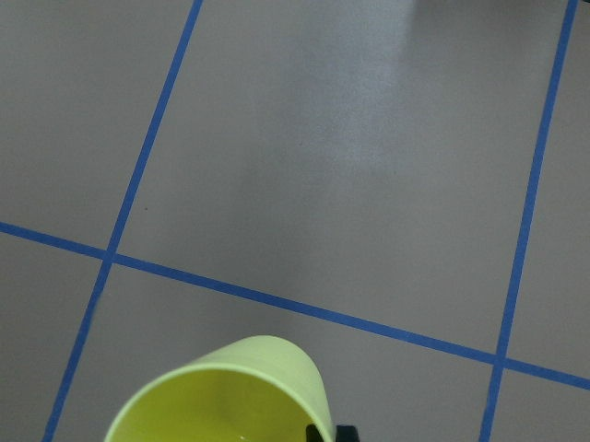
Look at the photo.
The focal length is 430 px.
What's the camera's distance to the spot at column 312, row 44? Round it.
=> 47 centimetres
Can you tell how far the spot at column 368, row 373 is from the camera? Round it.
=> 42 centimetres
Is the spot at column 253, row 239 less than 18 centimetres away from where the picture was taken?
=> no
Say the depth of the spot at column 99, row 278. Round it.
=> 43 centimetres
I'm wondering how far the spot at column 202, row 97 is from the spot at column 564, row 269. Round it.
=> 42 centimetres
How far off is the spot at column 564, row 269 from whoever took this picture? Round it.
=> 43 centimetres
